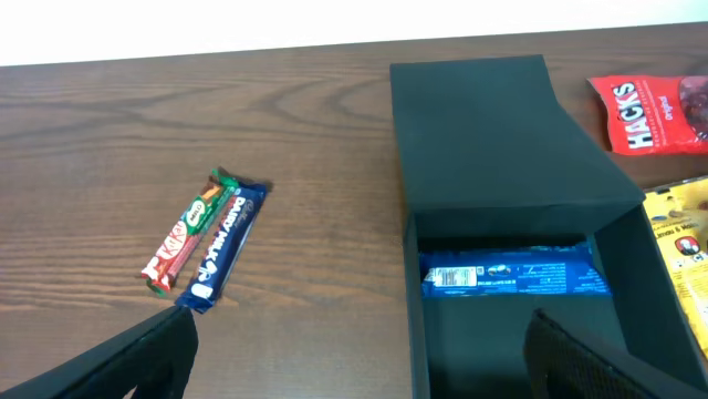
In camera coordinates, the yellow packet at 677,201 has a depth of 0.35 meters.
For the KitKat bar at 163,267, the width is 0.03 meters.
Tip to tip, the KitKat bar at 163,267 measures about 0.14 meters.
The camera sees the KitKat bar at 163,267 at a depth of 0.37 meters.
